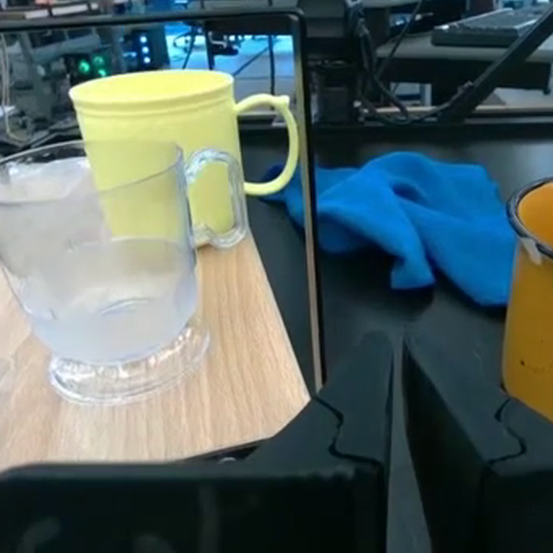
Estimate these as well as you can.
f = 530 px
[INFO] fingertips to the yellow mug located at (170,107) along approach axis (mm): 193
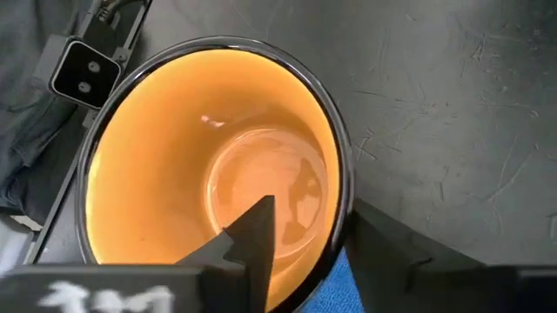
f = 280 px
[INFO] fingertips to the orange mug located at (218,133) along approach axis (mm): 60
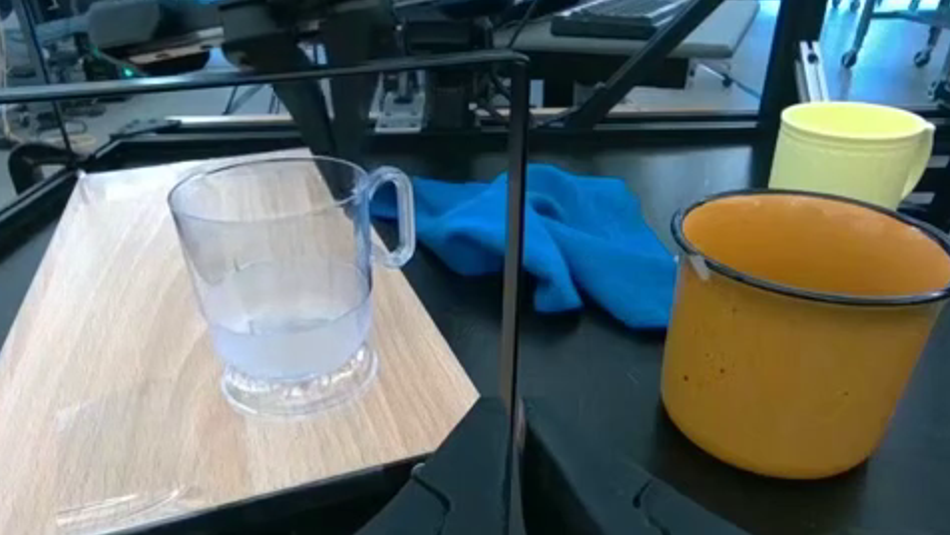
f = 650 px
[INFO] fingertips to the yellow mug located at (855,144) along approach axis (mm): 329
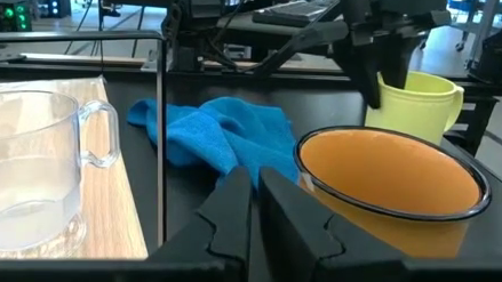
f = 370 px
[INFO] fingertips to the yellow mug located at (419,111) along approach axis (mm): 273
